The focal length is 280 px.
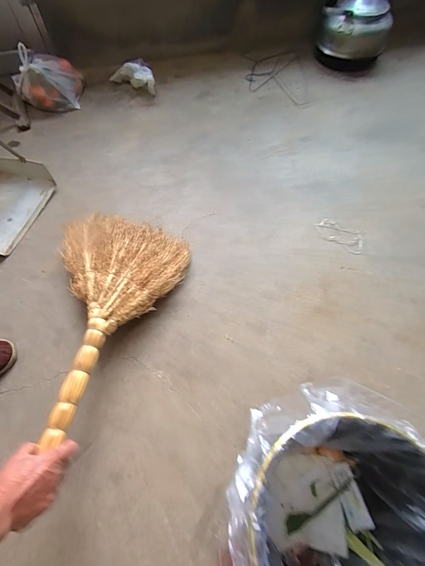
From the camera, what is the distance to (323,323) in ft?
2.170

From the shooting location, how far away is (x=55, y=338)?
64.4 centimetres

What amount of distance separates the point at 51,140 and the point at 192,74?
2.135 feet

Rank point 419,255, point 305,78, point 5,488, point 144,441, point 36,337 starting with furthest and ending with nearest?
point 305,78 → point 419,255 → point 36,337 → point 144,441 → point 5,488

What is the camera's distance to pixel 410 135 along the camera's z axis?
0.932m

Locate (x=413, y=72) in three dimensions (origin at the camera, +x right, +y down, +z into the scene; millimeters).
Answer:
(751, -789, 1066)

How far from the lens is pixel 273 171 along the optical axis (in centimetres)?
87.7

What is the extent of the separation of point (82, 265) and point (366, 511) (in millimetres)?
710

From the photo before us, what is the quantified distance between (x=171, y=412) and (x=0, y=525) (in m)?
0.304

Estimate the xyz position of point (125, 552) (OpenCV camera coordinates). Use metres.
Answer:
(-0.152, 0.467, 0.488)

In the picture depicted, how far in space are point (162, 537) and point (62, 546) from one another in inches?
6.93

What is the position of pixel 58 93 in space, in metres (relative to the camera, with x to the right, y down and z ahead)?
(-0.563, -0.690, 0.985)

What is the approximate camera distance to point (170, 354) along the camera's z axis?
0.632 metres

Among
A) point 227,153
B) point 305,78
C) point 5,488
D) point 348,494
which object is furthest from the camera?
point 305,78

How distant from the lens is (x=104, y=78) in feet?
3.395

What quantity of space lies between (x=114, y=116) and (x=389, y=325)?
109.1 cm

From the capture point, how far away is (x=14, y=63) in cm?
104.8

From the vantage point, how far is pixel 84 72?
105.8 centimetres

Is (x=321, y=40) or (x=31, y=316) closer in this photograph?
(x=31, y=316)

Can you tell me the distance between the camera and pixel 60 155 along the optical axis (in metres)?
0.918

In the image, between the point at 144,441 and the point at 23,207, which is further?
the point at 23,207

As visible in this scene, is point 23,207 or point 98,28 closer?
point 23,207

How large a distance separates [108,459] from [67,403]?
0.153 metres
